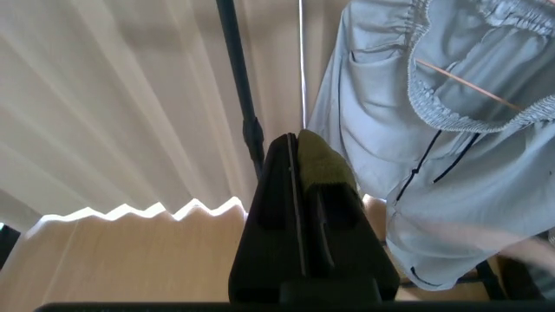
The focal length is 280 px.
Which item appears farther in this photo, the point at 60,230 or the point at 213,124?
the point at 60,230

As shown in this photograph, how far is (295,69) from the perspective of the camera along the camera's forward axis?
753 millimetres

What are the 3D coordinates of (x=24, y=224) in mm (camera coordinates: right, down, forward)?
(-1122, 308, 1249)

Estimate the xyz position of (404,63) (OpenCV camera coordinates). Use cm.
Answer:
(19.7, -14.0, 42.6)

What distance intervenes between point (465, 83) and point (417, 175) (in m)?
0.201

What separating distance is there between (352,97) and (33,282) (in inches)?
60.52

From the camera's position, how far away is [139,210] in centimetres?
122.2

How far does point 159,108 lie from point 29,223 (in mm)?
1008

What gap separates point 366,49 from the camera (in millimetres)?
468

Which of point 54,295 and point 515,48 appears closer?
point 515,48

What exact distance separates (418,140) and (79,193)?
1.190 meters

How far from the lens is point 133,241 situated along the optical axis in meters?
1.278

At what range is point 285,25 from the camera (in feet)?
2.124

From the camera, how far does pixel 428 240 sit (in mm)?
614

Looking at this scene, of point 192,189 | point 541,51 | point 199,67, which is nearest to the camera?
point 541,51

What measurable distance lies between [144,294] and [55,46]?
0.982 metres

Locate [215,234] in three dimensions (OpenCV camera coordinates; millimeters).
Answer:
(-265, 352, 1254)

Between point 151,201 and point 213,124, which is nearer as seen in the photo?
point 213,124

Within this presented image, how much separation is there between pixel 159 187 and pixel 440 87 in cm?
99.9

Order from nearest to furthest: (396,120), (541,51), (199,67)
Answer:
1. (541,51)
2. (396,120)
3. (199,67)

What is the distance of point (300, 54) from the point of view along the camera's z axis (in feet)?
2.338

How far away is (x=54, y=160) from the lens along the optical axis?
3.003 feet

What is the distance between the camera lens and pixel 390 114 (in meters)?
0.532
